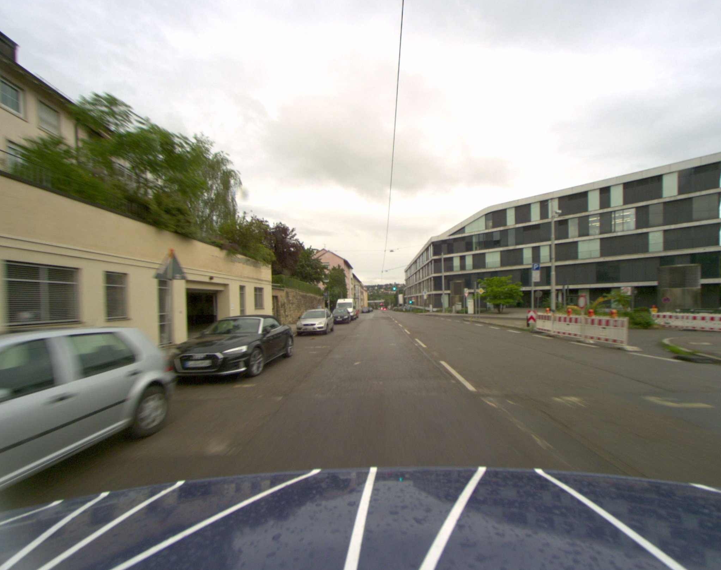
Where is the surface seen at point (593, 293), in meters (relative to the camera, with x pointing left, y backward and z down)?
(-34.63, -46.22, 1.25)

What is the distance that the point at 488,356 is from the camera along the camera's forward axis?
11.7m

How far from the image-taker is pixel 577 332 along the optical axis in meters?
13.1

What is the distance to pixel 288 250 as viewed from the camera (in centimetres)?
2968

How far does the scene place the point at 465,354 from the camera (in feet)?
40.9

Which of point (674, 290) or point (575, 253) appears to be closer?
point (674, 290)

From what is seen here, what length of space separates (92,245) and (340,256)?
64.9 meters

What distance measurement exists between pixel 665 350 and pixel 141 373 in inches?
688

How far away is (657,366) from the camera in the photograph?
9473 mm

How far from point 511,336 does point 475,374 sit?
13.1 metres

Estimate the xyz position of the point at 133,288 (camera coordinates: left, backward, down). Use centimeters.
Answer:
(702, -1034, 15)

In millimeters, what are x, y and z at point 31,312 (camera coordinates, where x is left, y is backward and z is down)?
(7267, -7451, 622)

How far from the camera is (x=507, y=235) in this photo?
56.4m

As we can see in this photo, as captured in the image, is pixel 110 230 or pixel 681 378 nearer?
pixel 681 378

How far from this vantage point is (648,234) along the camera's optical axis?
4183 centimetres

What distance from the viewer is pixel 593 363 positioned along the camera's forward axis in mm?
10109

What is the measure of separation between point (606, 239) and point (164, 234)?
178ft

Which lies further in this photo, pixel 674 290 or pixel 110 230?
pixel 674 290

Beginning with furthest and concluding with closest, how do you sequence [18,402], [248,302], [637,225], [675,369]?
[637,225]
[248,302]
[675,369]
[18,402]

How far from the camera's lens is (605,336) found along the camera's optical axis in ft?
37.4

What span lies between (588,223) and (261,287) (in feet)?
161

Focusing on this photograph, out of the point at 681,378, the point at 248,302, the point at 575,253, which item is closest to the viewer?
the point at 681,378

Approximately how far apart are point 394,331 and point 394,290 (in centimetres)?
4872
